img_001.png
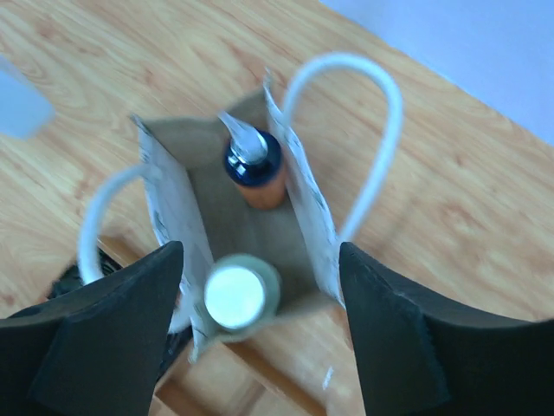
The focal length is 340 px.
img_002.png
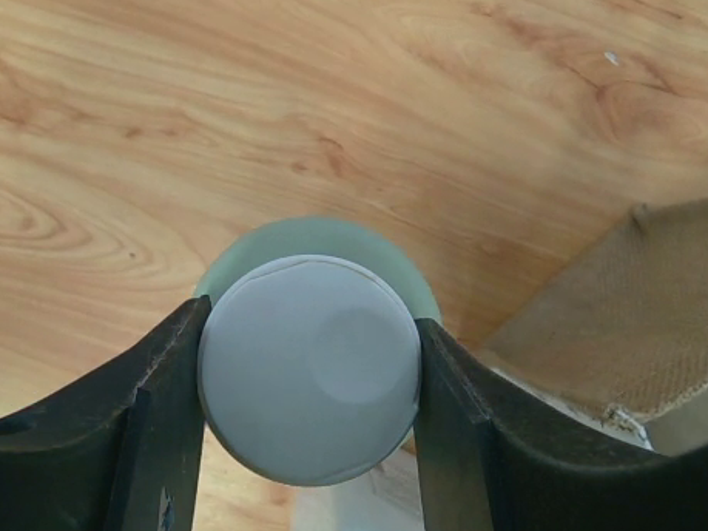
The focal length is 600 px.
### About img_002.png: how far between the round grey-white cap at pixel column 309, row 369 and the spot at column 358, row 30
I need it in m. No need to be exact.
Approximately 0.27 m.

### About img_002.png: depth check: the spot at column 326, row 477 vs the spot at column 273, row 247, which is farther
The spot at column 273, row 247 is further away.

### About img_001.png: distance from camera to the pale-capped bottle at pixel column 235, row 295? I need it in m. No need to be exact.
I'd estimate 0.27 m.

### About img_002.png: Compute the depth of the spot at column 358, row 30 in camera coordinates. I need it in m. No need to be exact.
I'd estimate 0.34 m.

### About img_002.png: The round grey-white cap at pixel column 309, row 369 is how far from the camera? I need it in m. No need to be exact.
About 0.12 m.

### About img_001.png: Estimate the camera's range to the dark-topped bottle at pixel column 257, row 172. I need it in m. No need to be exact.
The dark-topped bottle at pixel column 257, row 172 sits about 0.30 m away.

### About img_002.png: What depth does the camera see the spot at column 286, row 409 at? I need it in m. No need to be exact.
Somewhere near 0.12 m.

